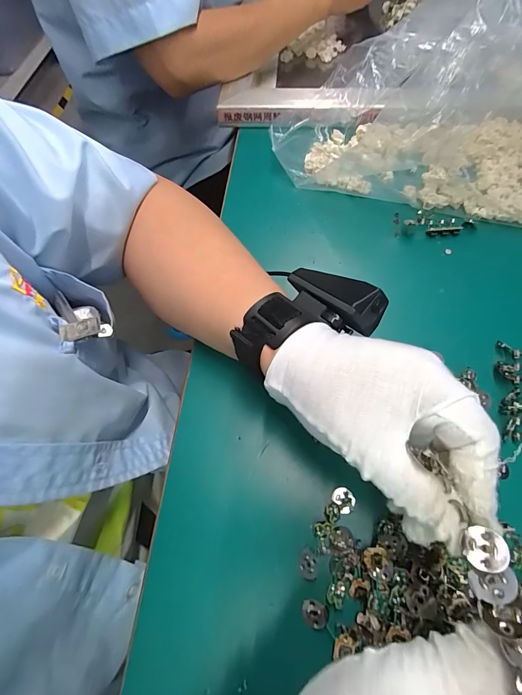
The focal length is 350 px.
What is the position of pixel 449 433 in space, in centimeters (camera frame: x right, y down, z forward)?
(8.5, 3.6, 15.3)

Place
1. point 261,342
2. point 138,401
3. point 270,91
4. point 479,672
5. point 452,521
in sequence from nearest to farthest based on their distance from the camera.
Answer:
point 479,672 < point 452,521 < point 261,342 < point 138,401 < point 270,91

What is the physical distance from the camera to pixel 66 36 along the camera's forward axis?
0.44m

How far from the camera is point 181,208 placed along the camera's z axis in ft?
0.92

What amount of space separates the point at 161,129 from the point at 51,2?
0.591 feet

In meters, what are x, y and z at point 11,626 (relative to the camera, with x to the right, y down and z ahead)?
(-0.119, 0.133, 0.191)

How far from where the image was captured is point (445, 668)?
0.403ft

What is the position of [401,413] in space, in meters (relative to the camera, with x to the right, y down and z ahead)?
(0.064, 0.028, 0.155)

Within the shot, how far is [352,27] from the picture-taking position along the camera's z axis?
0.50 meters

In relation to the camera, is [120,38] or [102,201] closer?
[102,201]

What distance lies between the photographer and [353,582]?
218mm

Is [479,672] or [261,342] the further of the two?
[261,342]

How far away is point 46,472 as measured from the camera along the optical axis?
0.668 feet

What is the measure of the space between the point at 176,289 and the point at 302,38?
46.5cm

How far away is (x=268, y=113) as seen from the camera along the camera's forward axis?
38.6 cm

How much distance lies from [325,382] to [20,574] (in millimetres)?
181

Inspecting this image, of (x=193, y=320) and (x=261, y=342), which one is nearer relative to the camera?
(x=261, y=342)

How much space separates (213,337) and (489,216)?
0.30 meters

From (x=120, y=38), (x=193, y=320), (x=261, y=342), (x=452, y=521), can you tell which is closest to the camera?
(x=452, y=521)

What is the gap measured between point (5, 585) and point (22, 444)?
0.214 feet

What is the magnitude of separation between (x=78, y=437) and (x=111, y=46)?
388mm

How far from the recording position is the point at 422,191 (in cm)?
33.0

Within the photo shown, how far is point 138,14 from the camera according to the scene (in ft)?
1.06
